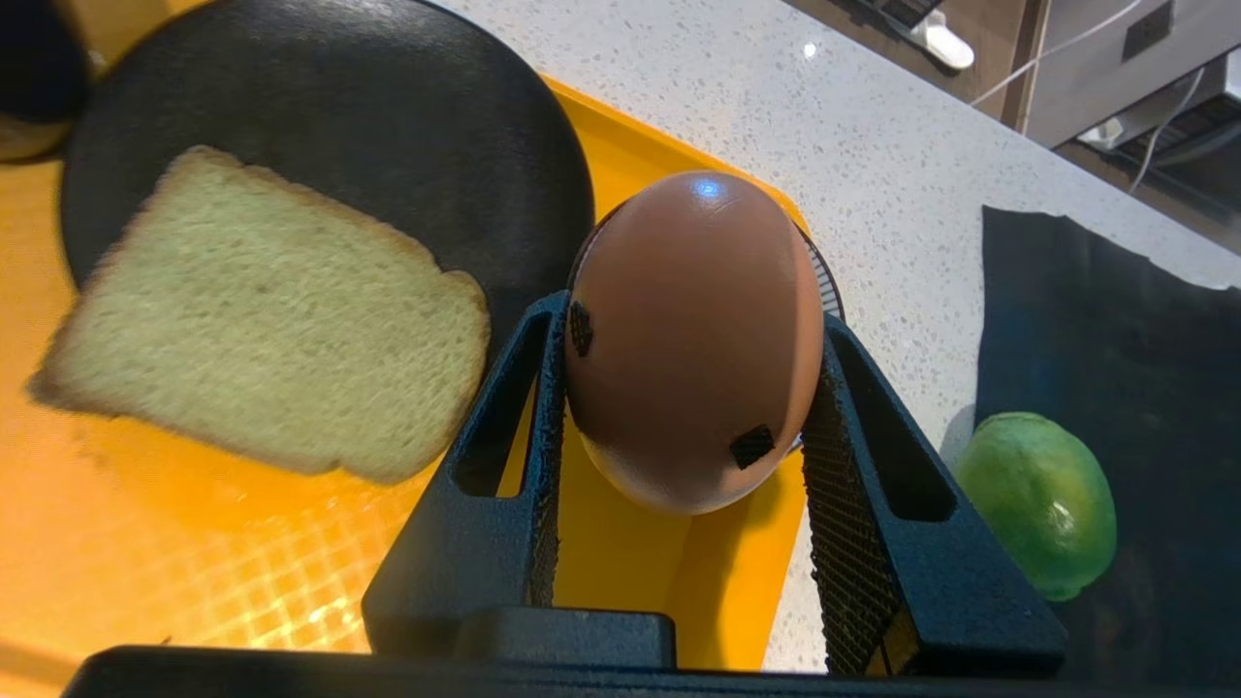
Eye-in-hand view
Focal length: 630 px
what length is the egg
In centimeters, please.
around 5.5 cm

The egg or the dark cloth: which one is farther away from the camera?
the dark cloth

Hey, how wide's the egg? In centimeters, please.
around 3.9 cm

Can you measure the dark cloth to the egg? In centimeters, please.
around 43.1 cm

